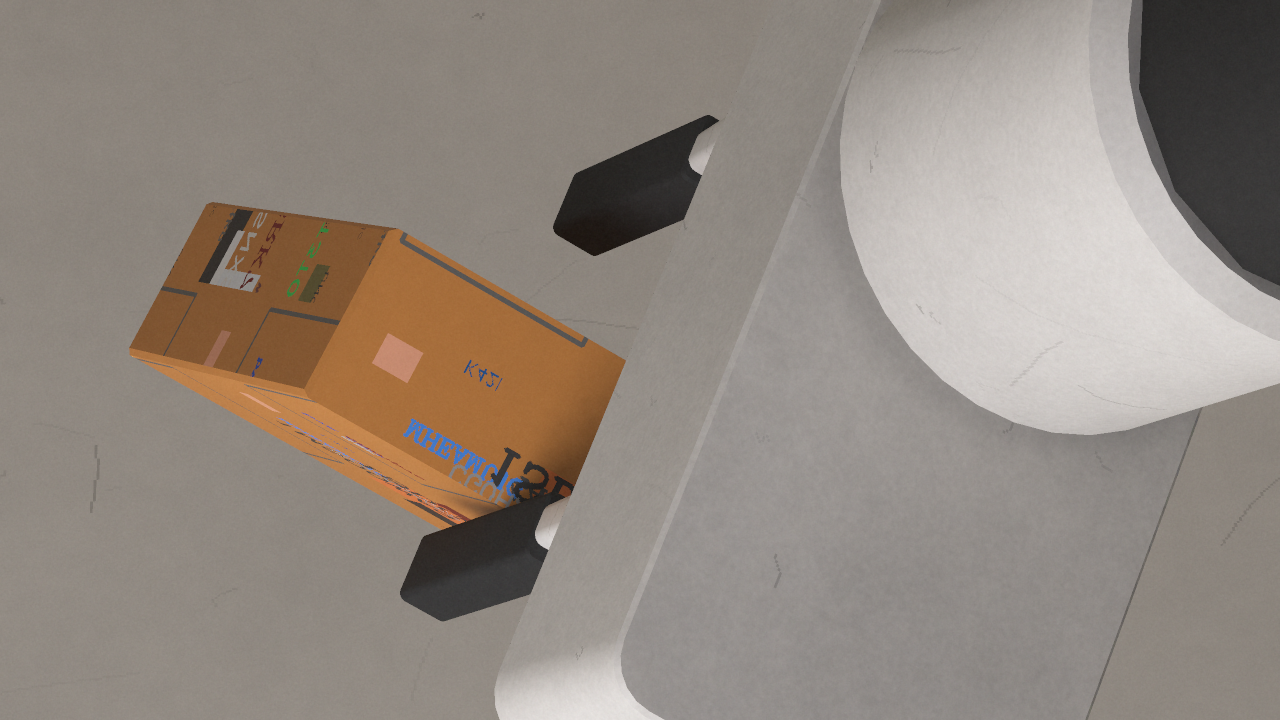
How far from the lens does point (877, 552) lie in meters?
0.673

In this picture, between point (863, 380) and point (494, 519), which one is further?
point (494, 519)

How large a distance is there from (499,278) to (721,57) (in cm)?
9.3

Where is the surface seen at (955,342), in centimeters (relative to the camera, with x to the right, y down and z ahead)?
(3.5, -0.2, 66.9)

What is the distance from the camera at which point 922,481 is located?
0.677 m

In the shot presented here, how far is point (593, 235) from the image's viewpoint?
0.817 metres

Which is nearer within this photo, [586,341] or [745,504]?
[745,504]

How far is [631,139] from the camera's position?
4.548ft

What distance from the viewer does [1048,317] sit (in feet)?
2.142

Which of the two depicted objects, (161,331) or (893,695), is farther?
(161,331)

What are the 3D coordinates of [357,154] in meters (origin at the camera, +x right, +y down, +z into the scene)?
(-0.065, -0.048, 1.384)

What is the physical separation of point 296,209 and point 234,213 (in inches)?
20.81

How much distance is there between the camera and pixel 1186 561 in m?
1.278

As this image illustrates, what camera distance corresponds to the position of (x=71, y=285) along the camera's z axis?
4.435ft

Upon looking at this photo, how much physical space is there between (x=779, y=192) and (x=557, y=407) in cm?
11.1

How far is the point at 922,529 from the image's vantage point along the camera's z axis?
0.676 meters

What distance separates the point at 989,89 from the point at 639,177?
0.520 ft
